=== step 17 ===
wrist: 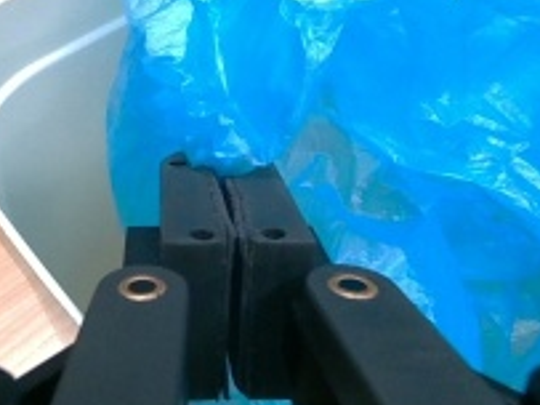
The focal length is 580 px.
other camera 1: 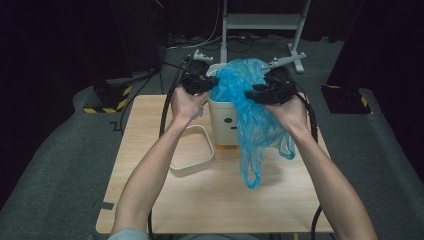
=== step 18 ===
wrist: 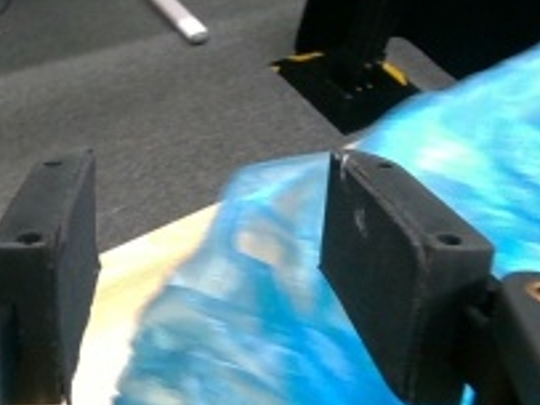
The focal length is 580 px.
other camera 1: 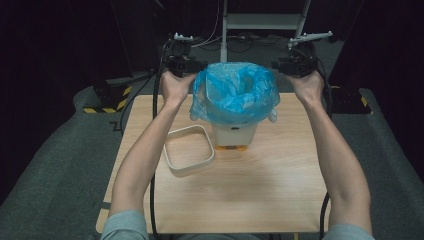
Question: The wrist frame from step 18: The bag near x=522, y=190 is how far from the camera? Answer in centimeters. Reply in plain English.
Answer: Roughly 16.0 cm.

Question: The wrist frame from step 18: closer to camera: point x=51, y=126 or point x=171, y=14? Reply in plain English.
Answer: Point x=51, y=126 is closer.

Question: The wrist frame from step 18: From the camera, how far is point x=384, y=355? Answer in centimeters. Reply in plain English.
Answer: Depth: 8.7 cm.

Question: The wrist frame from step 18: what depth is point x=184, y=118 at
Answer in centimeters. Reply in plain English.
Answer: Around 149.6 cm.

